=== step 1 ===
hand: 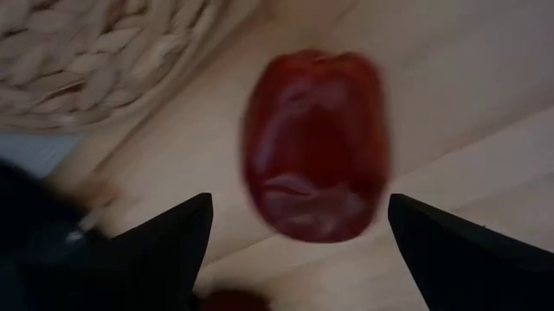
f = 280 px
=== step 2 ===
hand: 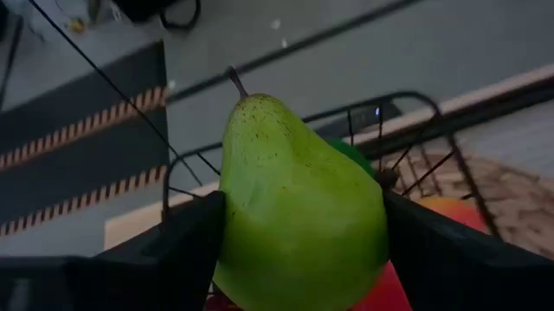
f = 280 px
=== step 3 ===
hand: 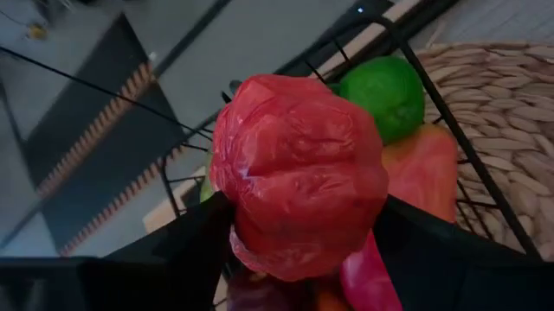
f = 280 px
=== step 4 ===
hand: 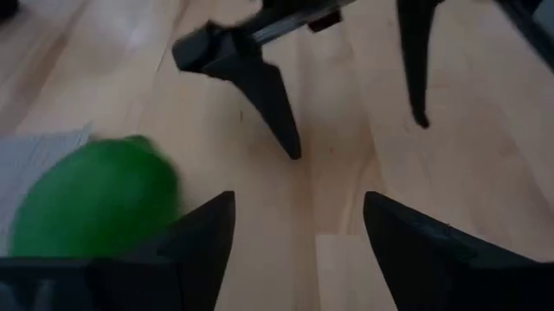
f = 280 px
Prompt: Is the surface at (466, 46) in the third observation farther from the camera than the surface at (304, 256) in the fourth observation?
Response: yep

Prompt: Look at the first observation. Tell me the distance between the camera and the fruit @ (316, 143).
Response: 11.1 cm

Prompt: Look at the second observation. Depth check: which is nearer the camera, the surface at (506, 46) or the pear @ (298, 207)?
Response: the pear @ (298, 207)

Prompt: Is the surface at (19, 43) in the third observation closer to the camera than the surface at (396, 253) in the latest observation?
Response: nope

